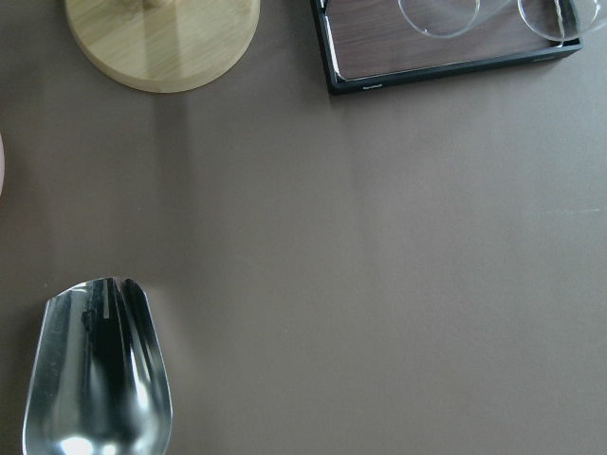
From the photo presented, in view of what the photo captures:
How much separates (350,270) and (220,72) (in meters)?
0.186

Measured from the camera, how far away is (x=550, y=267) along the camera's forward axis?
0.355 metres

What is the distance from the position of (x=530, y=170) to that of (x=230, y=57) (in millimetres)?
258

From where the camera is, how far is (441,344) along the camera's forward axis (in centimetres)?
34.5

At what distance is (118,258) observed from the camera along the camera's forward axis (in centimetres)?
33.3

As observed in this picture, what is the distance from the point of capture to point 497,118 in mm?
361

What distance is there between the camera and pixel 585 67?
0.369m

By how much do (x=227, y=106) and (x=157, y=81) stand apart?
55 millimetres

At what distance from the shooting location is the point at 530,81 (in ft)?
1.197

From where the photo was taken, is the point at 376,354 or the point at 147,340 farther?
the point at 376,354

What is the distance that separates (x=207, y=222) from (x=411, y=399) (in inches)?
8.26

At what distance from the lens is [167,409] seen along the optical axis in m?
0.303

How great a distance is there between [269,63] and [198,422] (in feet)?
0.931

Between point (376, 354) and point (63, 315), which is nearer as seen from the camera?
point (63, 315)

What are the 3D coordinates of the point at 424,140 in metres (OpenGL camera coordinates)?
(0.097, 0.069, -0.355)

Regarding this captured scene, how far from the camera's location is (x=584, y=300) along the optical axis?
13.99 inches

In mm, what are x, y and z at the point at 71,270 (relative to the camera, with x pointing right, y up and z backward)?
(-176, -34, -330)

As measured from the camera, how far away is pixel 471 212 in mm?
354

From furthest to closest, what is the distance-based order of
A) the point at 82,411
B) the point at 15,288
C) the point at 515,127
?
the point at 515,127 → the point at 15,288 → the point at 82,411

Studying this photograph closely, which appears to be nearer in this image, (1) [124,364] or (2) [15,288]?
(1) [124,364]

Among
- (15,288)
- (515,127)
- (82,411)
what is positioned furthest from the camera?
(515,127)

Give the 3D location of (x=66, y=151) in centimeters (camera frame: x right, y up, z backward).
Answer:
(-18.2, 5.7, -33.6)

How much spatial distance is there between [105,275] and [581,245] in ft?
1.243
